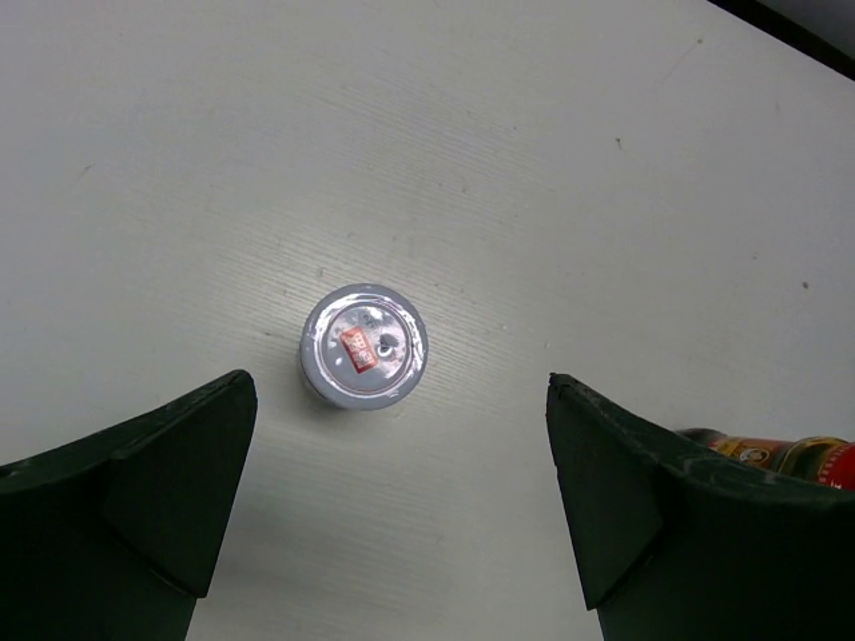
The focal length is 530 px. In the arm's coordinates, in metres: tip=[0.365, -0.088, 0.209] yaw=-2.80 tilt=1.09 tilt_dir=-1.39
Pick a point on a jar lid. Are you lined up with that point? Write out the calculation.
Jar lid: at (364, 346)
Where the gripper would land if it went straight down: (345, 399)
Offset right in the image ≈ 0.008 m
Offset up in the image ≈ 0.025 m
Image right, in the arm's axes = (cos(yaw), sin(yaw)) = (cos(-2.80), sin(-2.80)) = (-0.942, -0.335)
Image up, in the arm's axes = (-sin(yaw), cos(yaw)) = (0.335, -0.942)
Move = offset right × image right + offset up × image up = 0.008 × (-0.942, -0.335) + 0.025 × (0.335, -0.942) = (0.001, -0.026) m
Target = tip + move = (0.365, -0.088) + (0.001, -0.026) = (0.366, -0.114) m
Distance to move = √(0.001² + (-0.026)²) = 0.026 m
Lined up (within 0.02 m)? 0.026 ≥ 0.02, so no
